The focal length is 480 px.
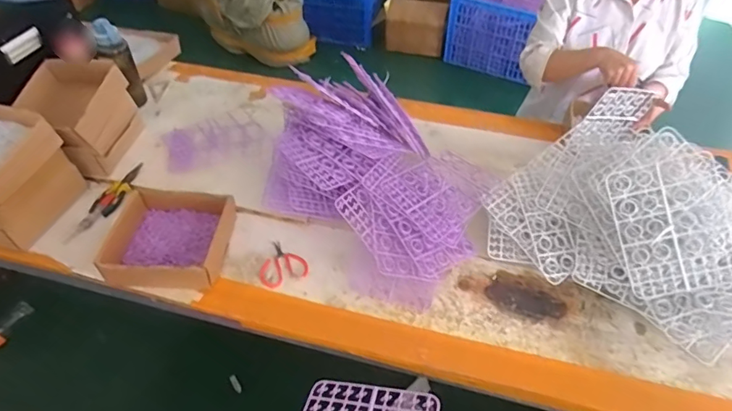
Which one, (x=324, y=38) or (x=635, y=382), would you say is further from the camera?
(x=324, y=38)

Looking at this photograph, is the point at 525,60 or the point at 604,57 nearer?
the point at 604,57

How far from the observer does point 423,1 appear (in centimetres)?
241.9

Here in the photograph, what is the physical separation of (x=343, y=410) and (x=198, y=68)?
3.916 feet

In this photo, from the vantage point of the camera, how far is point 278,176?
1.045m

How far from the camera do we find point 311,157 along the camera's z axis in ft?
3.115

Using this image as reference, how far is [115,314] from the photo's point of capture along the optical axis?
1566 millimetres

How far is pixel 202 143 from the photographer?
45.87 inches

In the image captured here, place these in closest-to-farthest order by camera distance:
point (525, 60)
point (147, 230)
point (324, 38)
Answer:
point (147, 230) → point (525, 60) → point (324, 38)

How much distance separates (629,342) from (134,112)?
3.815ft

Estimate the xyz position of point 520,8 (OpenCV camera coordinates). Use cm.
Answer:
(71.9, -91.6, 223.9)

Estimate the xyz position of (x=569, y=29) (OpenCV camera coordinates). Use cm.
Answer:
(53.1, -45.8, 125.2)

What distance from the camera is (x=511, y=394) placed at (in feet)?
2.669

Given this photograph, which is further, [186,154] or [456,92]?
[456,92]

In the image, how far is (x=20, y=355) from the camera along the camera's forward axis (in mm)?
1507

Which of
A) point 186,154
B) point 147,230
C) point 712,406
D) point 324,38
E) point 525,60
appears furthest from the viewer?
point 324,38

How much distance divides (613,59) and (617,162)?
0.425 metres

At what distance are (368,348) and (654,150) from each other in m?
0.600

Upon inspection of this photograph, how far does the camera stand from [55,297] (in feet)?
5.156

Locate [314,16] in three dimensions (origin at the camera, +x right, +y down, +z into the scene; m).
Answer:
(-0.267, -0.972, 2.482)

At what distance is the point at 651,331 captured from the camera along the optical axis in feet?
2.860

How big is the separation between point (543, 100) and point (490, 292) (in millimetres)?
733

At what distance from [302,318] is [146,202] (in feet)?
1.419
